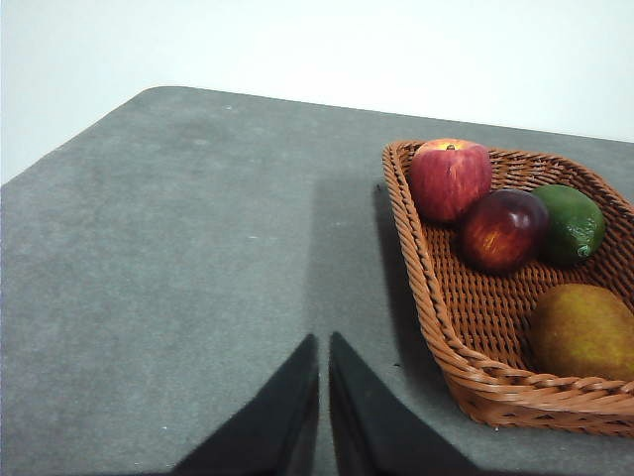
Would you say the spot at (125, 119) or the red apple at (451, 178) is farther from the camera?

The spot at (125, 119).

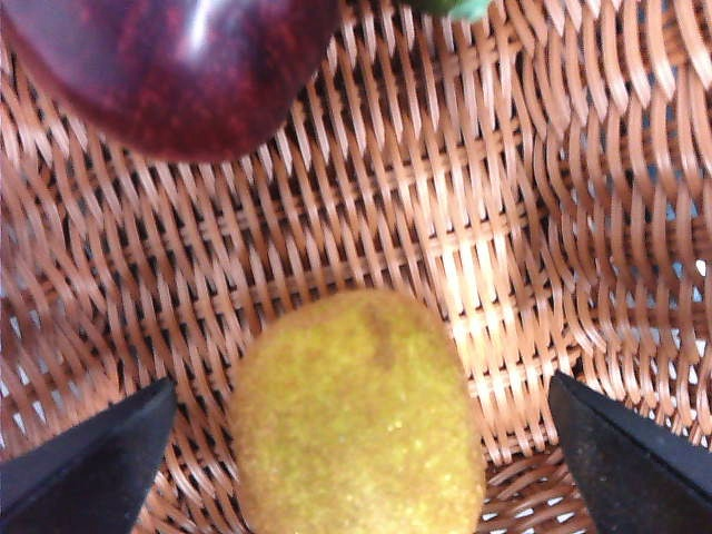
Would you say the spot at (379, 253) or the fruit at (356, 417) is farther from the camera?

The spot at (379, 253).

